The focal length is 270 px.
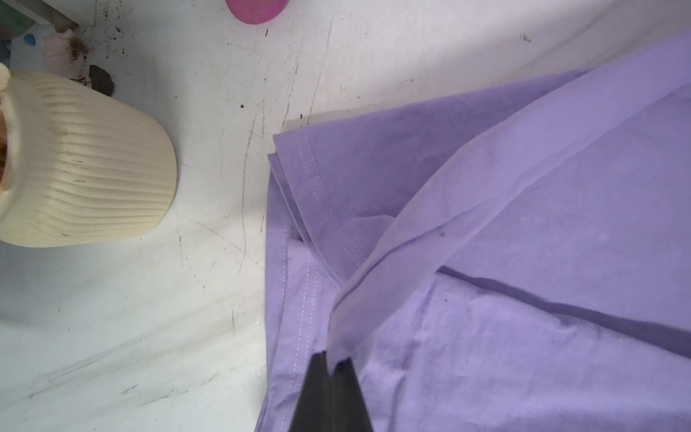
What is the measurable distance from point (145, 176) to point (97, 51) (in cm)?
14.5

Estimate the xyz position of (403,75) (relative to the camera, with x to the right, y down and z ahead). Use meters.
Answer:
(0.038, -0.087, 0.182)

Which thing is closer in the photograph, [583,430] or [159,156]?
[583,430]

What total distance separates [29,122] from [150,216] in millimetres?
83

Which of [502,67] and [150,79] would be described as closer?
[502,67]

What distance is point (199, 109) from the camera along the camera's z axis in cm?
20.8

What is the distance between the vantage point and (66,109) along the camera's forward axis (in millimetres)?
140

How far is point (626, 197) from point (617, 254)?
0.093 ft

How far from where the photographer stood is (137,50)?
0.221m

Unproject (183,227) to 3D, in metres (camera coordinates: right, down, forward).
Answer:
(-0.126, 0.008, 0.207)

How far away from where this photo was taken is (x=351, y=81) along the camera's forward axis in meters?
0.188

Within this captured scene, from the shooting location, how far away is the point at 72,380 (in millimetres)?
219

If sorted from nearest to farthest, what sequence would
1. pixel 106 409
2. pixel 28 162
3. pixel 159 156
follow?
1. pixel 28 162
2. pixel 159 156
3. pixel 106 409

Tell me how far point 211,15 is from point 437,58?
0.176 meters

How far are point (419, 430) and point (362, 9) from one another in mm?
256

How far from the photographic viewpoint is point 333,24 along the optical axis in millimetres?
192

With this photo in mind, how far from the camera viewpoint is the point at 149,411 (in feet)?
0.674

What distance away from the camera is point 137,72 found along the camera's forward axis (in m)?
0.220

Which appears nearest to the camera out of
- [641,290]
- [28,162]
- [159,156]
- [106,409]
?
[28,162]

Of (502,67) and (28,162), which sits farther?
(502,67)

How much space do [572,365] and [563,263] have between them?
0.165 feet

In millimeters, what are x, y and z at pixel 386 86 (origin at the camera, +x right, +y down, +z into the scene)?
(27, -81, 183)

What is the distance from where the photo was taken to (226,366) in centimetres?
19.6
